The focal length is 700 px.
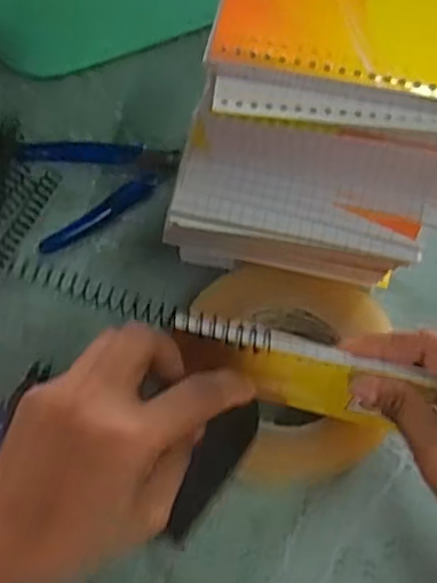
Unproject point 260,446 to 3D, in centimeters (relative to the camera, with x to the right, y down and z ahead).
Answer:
(2.6, 9.6, 42.8)

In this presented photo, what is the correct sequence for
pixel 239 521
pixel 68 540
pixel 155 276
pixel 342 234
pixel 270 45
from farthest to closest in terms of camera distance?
pixel 155 276 > pixel 239 521 > pixel 342 234 > pixel 270 45 > pixel 68 540

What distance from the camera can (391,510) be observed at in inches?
16.49

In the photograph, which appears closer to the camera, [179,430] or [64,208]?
[179,430]

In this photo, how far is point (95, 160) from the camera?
511mm

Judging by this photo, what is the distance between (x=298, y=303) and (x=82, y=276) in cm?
15.1

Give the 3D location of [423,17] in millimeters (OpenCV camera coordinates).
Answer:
(90, -121, 315)

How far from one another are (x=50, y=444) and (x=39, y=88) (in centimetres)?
34.2

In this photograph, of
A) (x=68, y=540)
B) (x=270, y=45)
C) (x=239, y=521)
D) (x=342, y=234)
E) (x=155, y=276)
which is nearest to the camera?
(x=68, y=540)

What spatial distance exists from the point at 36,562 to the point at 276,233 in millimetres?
202

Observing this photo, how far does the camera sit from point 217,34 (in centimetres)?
30.1

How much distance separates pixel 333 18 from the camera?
0.309 meters

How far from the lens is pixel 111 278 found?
0.478 meters

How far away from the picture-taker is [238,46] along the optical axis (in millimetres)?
299

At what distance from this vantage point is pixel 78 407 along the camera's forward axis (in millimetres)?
273

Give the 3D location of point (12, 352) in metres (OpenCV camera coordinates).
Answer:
(-0.136, 0.040, 0.454)

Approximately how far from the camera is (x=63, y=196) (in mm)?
497

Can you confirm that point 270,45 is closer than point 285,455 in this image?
Yes

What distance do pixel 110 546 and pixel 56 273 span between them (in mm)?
242

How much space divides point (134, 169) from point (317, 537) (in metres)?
0.280

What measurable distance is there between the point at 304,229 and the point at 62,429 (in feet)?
0.560

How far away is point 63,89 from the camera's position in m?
0.530

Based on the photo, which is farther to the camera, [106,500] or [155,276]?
[155,276]
